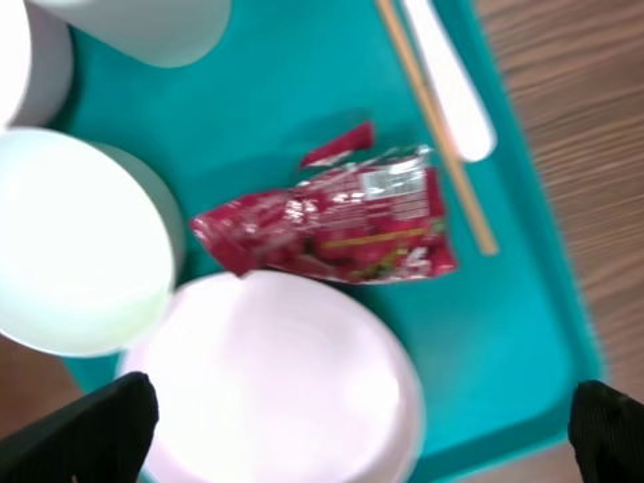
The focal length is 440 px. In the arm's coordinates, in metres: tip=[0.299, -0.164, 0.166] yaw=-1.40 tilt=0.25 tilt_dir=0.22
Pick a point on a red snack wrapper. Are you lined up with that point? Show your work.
Red snack wrapper: at (350, 228)
Spot straight below the gripper: (367, 249)
Gap right in the picture ≈ -0.009 m
Gap up in the picture ≈ 0.012 m
Picture right, in the arm's axes = (cos(yaw), sin(yaw)) = (cos(-1.40), sin(-1.40)) = (0.170, -0.985)
Picture up, in the arm's axes = (-sin(yaw), cos(yaw)) = (0.985, 0.170)
Move = gap right · picture right + gap up · picture up = -0.009 · (0.170, -0.985) + 0.012 · (0.985, 0.170) = (0.010, 0.011) m
Goal = tip + move = (0.299, -0.164) + (0.010, 0.011) = (0.309, -0.153) m
Length of the move = √(0.010² + 0.011²) = 0.015 m
Lined up (within 0.02 m)? 0.015 < 0.02, so yes
